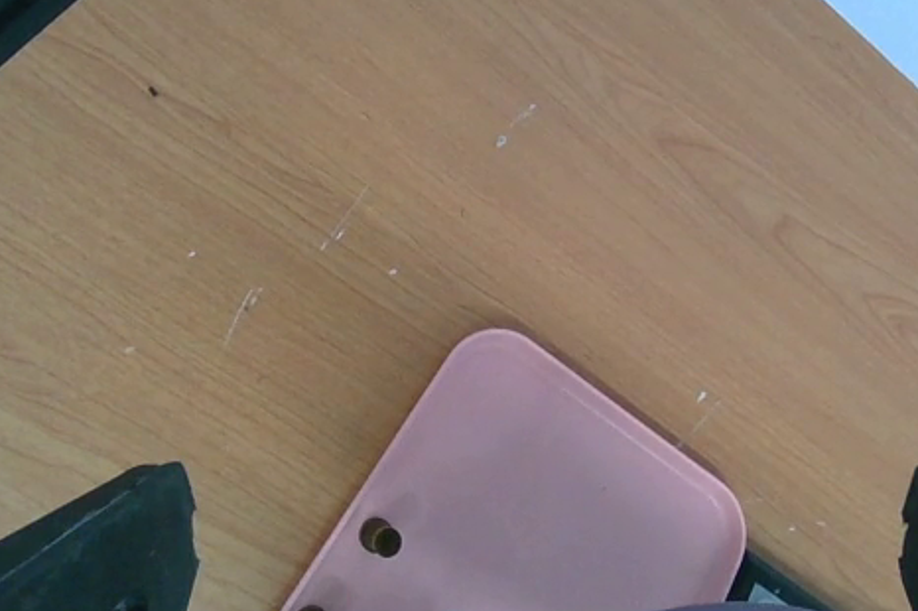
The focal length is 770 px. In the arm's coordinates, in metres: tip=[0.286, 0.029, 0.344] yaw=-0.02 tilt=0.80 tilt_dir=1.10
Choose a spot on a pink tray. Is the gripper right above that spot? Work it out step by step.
Pink tray: at (548, 517)
Going straight down, the gripper lands at: (283, 464)
Error right in the image ≈ 0.146 m
Error up in the image ≈ -0.030 m
Image right, in the arm's axes = (cos(yaw), sin(yaw)) = (cos(-0.02), sin(-0.02)) = (1.000, -0.020)
Image up, in the arm's axes = (-sin(yaw), cos(yaw)) = (0.020, 1.000)
Move = error right × image right + error up × image up = 0.146 × (1.000, -0.020) + (-0.030) × (0.020, 1.000) = (0.145, -0.033) m
New position = tip + move = (0.286, 0.029) + (0.145, -0.033) = (0.431, -0.004) m
Distance to move = √(0.145² + (-0.033)²) = 0.149 m
Lined up (within 0.02 m)? 0.149 ≥ 0.02, so no
